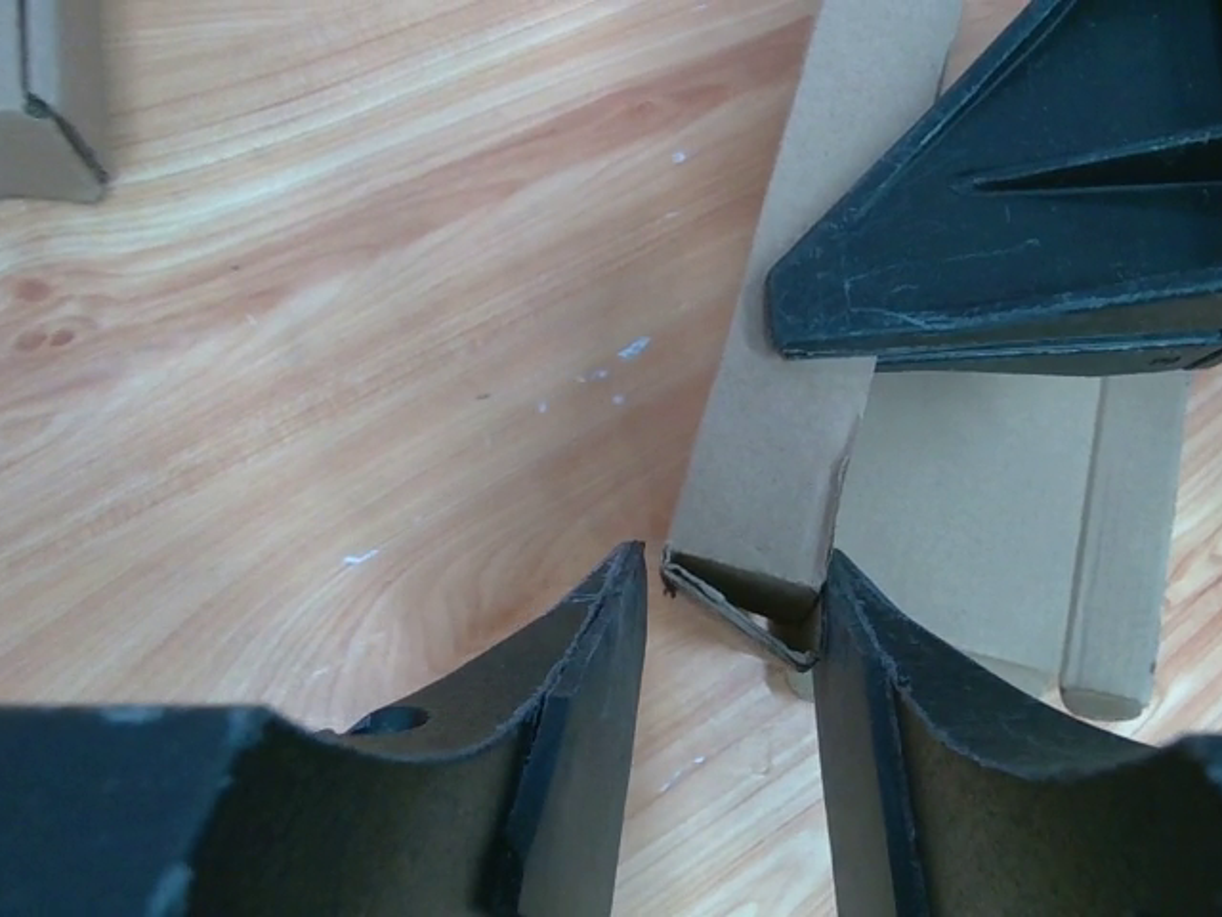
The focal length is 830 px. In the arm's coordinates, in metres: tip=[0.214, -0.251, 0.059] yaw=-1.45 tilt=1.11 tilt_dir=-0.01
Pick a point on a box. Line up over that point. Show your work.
Box: pixel (6, 56)
Going straight down, the gripper lands at: (724, 563)
Error right in the image ~ -0.131 m
Error up in the image ~ 0.089 m
Image right, in the arm's axes = (cos(yaw), sin(yaw)) = (cos(-1.45), sin(-1.45)) = (0.121, -0.993)
Image up, in the arm's axes = (-sin(yaw), cos(yaw)) = (0.993, 0.121)
Move = error right * image right + error up * image up = -0.131 * (0.121, -0.993) + 0.089 * (0.993, 0.121) = (0.073, 0.141) m
New position = tip + move = (0.214, -0.251) + (0.073, 0.141) = (0.287, -0.110) m
Length of the move = sqrt(0.073**2 + 0.141**2) = 0.159 m
Lined up to begin with (within 0.02 m)? 0.159 >= 0.02, so no
